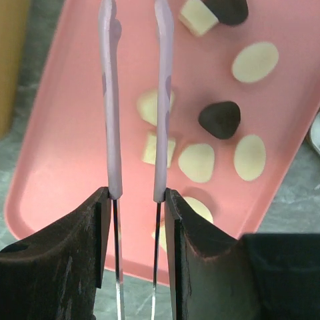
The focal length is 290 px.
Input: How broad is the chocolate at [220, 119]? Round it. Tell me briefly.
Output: Edge to edge, the chocolate at [220, 119] spans 3 cm.
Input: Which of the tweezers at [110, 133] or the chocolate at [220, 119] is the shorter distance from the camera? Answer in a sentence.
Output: Looking at the tweezers at [110, 133] and the chocolate at [220, 119], the camera sits closer to the tweezers.
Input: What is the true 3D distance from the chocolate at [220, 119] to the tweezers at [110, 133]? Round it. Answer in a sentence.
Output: The segment joining the chocolate at [220, 119] and the tweezers at [110, 133] has a length of 12 cm.
